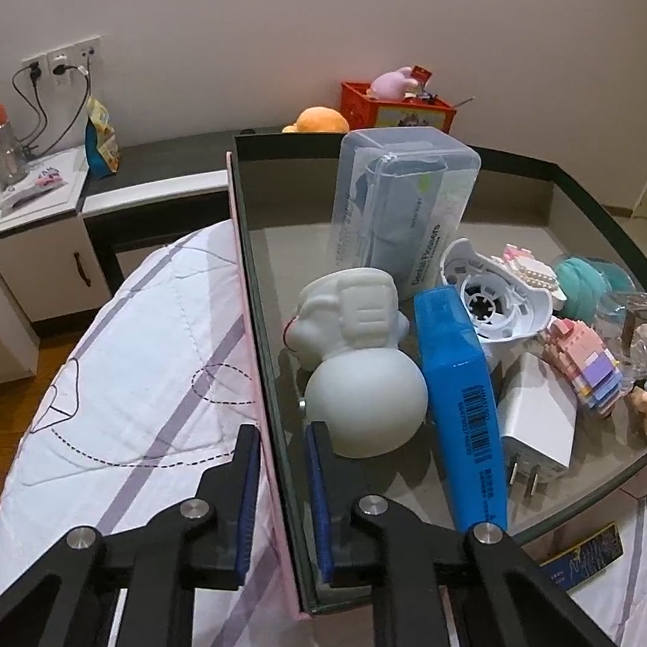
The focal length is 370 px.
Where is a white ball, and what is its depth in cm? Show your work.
Location: (370, 398)
Endpoints: (358, 349), (373, 456)
Apparent span = √((373 - 358)² + (456 - 349)²) = 108 px
Real span ≈ 3.8 cm
Depth = focal length × real span / apparent span = 370 × 3.8 / 108 = 13.0 cm
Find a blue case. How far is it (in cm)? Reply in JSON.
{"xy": [451, 354], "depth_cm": 12.7}
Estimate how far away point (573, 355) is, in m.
0.129
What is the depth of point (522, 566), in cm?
5.1
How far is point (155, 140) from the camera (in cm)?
103.0
